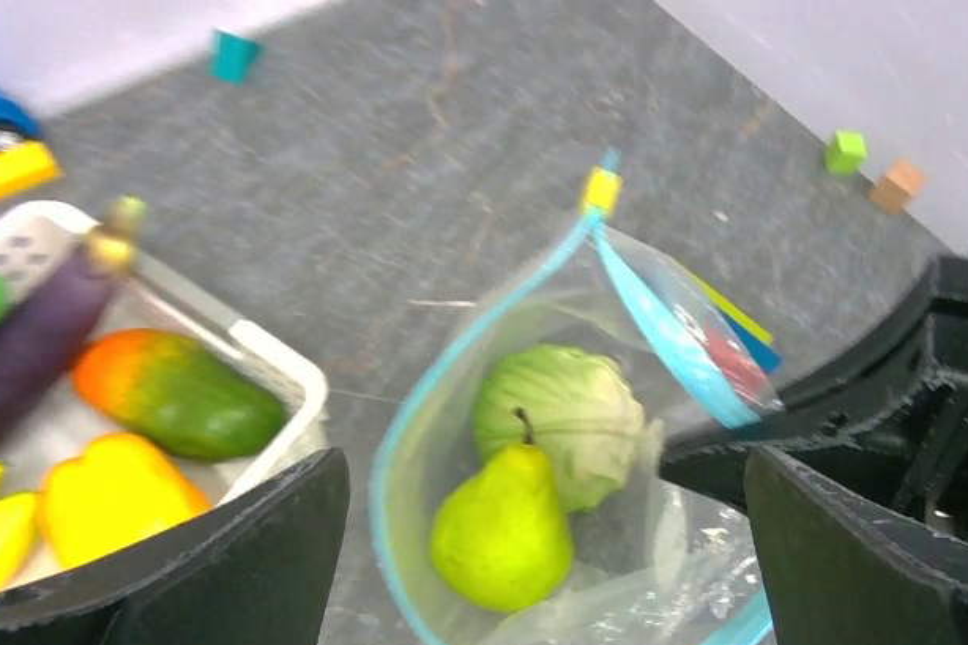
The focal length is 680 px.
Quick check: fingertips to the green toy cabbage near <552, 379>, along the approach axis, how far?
Estimated 6.1 in.

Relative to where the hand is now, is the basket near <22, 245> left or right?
From what I can see, left.

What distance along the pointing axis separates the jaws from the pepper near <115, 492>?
Approximately 3.5 in.

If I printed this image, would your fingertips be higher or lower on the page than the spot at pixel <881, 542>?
In the image, the fingertips appear higher than the spot at pixel <881, 542>.

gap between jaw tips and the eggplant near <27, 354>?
Distance is 13.6 in.

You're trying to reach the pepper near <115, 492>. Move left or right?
The answer is left.

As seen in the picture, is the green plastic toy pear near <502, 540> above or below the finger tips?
In the picture, the green plastic toy pear near <502, 540> is below the finger tips.

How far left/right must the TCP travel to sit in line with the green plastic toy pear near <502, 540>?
0.9 in to the left to line up with the green plastic toy pear near <502, 540>.

